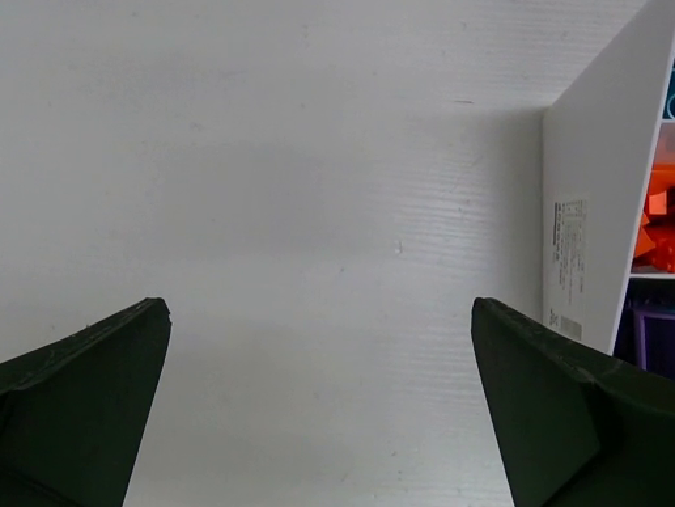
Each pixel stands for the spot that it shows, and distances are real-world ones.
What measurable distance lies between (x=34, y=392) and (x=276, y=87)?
0.234 meters

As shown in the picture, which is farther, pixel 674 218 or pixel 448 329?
pixel 448 329

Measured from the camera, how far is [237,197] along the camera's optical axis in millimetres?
285

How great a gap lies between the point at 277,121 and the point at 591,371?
23.2cm

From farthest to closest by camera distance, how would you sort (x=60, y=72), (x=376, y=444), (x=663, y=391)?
(x=60, y=72), (x=376, y=444), (x=663, y=391)

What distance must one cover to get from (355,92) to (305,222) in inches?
3.05

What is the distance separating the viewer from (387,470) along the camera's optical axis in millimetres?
272

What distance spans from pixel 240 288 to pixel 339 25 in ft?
0.518

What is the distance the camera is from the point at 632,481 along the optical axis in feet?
0.229

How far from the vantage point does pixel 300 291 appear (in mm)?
280

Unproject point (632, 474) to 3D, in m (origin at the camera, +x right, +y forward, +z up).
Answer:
(0.041, 0.070, -0.030)

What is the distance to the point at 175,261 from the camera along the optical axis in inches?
11.20

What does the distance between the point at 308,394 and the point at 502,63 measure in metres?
0.211

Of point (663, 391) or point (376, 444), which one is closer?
point (663, 391)

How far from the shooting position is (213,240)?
11.19 inches

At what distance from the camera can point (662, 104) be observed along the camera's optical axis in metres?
0.162

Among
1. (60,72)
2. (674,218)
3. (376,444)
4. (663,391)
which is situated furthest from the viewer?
(60,72)

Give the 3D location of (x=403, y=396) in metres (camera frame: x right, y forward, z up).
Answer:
(0.035, 0.274, -0.076)

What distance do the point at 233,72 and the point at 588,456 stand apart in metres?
0.267

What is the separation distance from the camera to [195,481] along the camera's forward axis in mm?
277

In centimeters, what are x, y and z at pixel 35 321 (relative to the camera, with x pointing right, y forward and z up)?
(-17.0, 28.6, -3.8)

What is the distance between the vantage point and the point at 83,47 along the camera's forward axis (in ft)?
0.965
